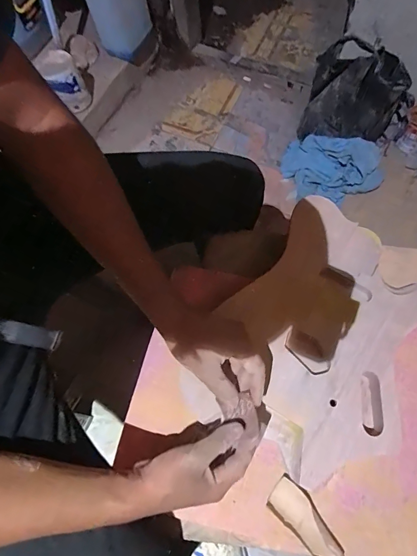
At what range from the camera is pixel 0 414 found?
16.28 inches

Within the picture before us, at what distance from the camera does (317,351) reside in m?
0.494

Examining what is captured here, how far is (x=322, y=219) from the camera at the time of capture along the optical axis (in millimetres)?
550

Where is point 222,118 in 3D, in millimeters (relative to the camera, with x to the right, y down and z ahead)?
(63, -557, 1249)

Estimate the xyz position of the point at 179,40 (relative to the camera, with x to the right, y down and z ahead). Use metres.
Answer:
(-0.087, -0.838, 1.275)

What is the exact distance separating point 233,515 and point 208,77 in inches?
52.77

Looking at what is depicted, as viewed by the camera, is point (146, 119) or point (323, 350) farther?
point (146, 119)

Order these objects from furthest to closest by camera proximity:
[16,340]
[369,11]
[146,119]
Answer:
[146,119] > [369,11] > [16,340]

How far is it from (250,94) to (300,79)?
7.16 inches

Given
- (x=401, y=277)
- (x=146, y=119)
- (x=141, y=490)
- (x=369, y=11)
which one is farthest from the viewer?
(x=146, y=119)

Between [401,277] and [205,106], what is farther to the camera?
[205,106]

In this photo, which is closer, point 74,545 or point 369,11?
point 74,545

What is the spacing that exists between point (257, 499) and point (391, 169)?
3.508 ft

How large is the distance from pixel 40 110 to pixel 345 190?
94.2cm

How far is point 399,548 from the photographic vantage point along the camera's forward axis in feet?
1.416

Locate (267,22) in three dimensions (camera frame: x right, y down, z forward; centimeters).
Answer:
(24.1, -98.9, 135.6)

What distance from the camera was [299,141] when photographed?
1.147m

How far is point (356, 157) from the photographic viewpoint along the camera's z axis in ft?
3.364

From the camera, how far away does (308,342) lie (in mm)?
499

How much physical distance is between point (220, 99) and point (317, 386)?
3.675ft

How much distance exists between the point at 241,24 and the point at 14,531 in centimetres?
162.7

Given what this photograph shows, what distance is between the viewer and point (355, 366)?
469 millimetres

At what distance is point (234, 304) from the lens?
518mm
